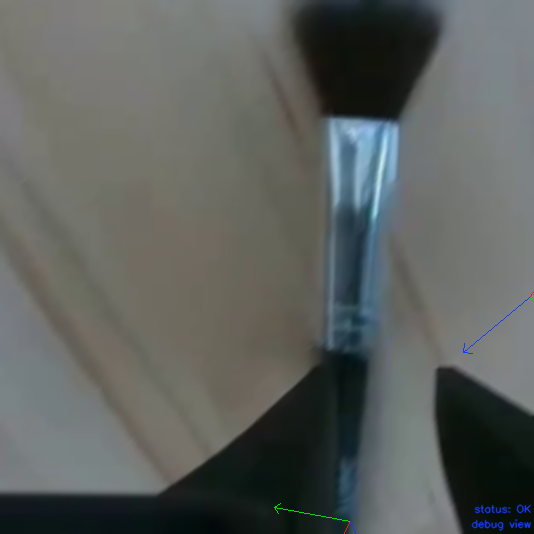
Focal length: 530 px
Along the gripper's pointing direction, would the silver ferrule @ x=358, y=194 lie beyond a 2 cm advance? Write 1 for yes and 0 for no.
0
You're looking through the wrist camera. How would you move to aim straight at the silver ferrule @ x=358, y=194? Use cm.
0.6 cm left; 3.7 cm up
